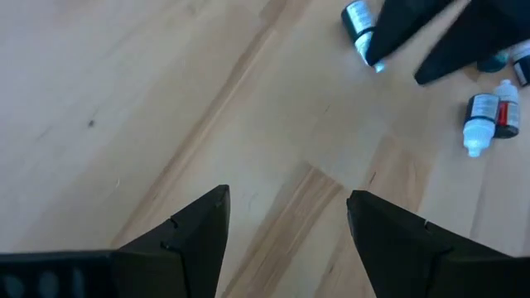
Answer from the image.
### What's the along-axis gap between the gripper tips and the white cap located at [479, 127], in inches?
3.3 in

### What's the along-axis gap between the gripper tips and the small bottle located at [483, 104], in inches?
3.7 in

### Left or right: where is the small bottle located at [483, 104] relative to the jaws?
right

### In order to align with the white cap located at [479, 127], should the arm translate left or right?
right

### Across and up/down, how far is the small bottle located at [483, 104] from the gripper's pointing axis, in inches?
right by 5.7 in, up by 0.9 in

